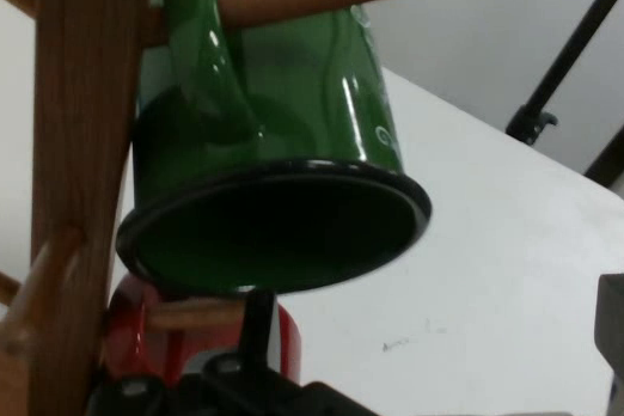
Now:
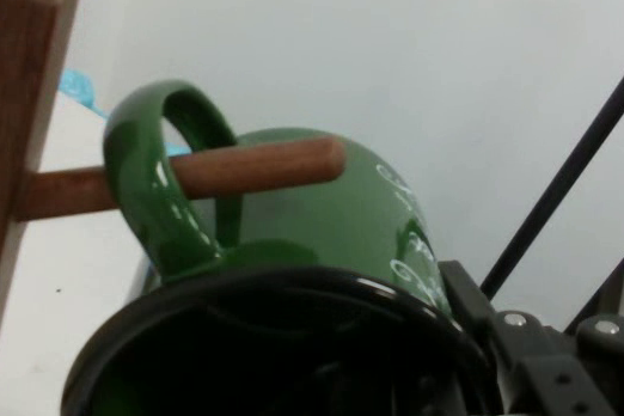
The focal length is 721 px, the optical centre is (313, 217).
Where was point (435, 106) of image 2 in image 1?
out of view
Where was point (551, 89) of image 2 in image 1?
out of view
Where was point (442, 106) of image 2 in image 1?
out of view
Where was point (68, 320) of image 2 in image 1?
hidden
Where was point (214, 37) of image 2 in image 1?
out of view
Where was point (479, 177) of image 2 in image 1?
out of view
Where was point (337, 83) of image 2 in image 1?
out of view
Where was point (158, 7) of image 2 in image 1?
out of view
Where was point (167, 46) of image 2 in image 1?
out of view
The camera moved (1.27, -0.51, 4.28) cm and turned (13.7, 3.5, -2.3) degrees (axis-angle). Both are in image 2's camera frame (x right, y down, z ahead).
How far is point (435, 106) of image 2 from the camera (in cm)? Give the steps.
Same point in image 1: out of view, so can't triangulate
Estimated depth: about 90.8 cm
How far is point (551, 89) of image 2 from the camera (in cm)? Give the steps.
Same point in image 1: out of view, so can't triangulate
Estimated depth: about 86.4 cm
